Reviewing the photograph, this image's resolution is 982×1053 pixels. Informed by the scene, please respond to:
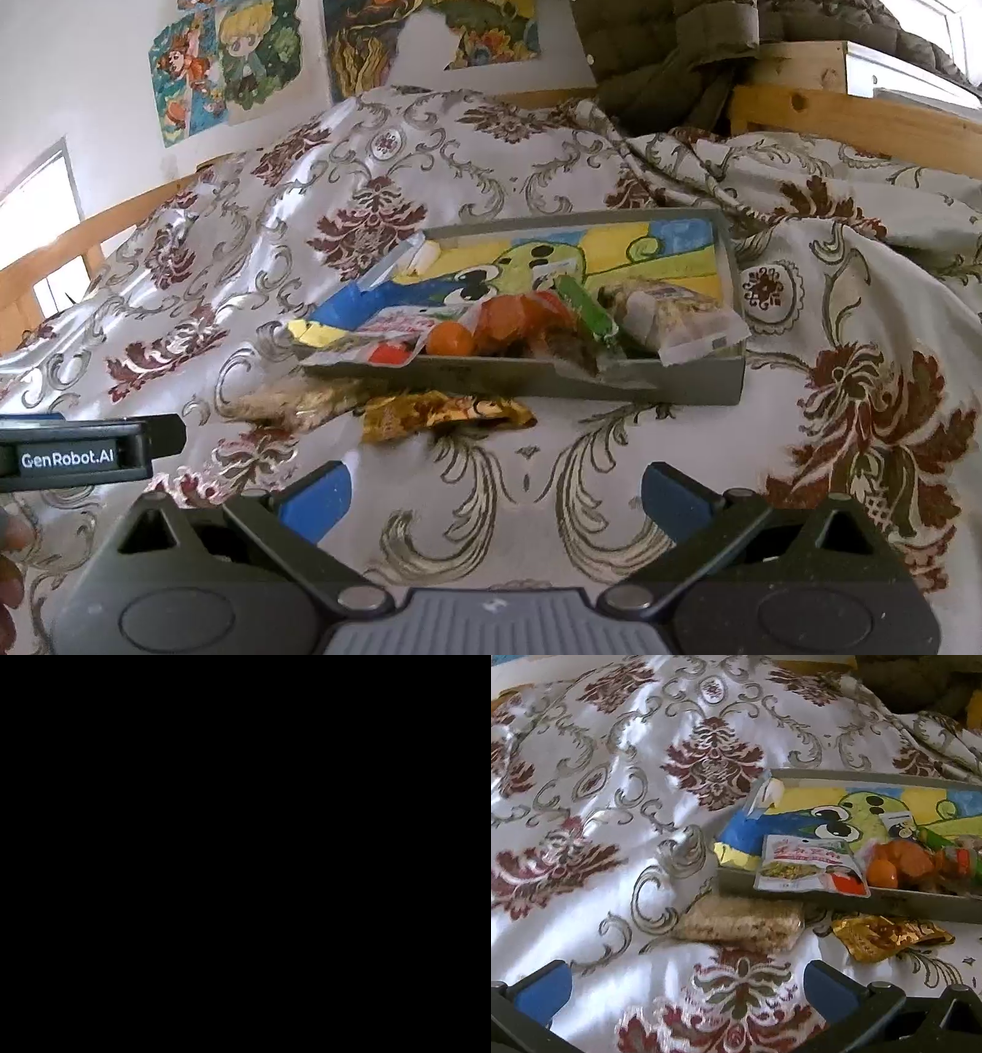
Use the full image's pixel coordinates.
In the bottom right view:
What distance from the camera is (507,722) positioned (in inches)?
25.23

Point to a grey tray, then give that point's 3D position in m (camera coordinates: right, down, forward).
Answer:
[877, 903], at (0.125, 0.042, 0.299)

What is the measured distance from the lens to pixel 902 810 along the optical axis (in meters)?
0.457

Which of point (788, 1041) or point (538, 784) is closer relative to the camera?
point (788, 1041)

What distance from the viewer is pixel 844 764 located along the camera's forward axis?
0.575 m

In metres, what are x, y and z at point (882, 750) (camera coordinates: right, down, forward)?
(0.272, -0.191, 0.606)

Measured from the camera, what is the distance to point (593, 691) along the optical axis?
0.618 meters

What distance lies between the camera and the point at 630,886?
32.3 centimetres

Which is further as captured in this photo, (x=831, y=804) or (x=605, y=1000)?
(x=831, y=804)

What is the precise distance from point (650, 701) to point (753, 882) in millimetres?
431

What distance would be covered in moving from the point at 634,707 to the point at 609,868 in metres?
0.370

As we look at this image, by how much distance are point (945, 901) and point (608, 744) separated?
48.4cm

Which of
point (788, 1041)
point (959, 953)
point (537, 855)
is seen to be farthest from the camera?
point (537, 855)

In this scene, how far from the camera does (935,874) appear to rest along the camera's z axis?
0.301 meters

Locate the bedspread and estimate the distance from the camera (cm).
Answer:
(568, 815), 41.2 cm

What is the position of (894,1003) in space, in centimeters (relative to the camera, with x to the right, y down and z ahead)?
(4.3, 3.8, 8.3)

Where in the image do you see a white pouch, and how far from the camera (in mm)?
[809,865], 334 mm

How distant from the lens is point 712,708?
604 millimetres

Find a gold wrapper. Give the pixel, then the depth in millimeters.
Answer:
(891, 935), 269 millimeters

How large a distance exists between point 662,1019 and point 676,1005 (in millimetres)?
14

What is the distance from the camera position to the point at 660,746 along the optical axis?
1.767ft
